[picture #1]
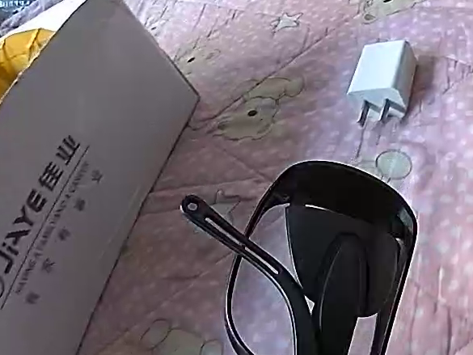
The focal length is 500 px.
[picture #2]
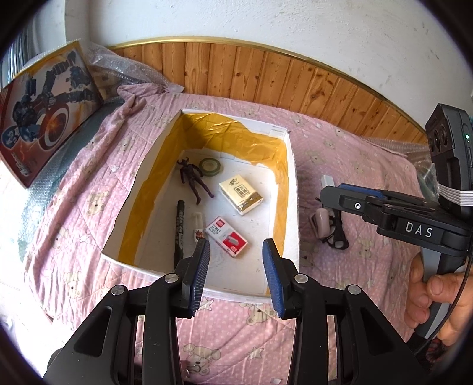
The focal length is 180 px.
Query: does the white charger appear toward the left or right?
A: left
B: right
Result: B
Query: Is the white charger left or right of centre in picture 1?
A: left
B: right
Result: B
